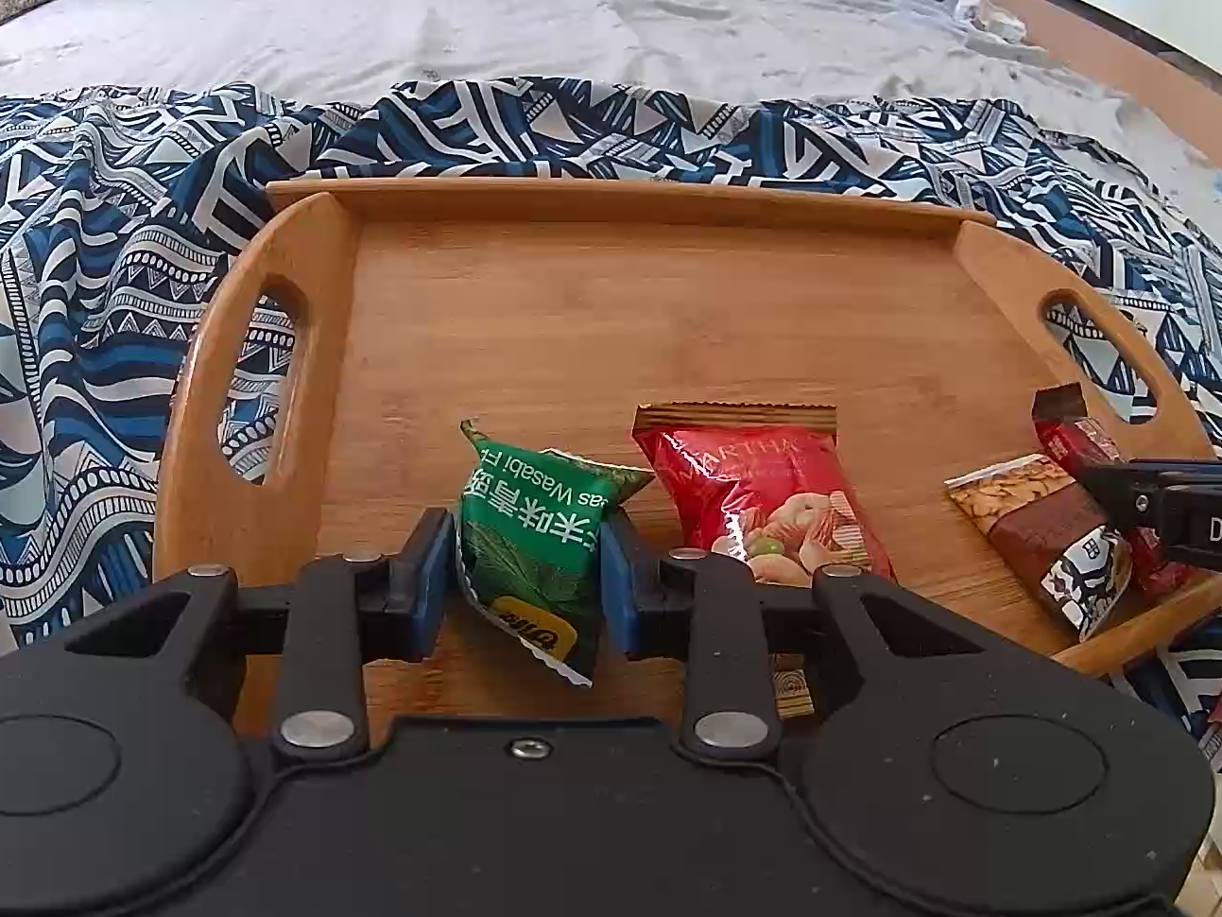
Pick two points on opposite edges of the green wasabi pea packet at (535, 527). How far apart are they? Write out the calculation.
Real size ≈ 4.0 cm
Endpoints: (506, 631), (557, 451)
Apparent size = sqrt((557 - 506)^2 + (631 - 451)^2) = 187 px
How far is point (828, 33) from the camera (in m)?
0.733
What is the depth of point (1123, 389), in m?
0.246
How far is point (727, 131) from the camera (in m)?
0.394
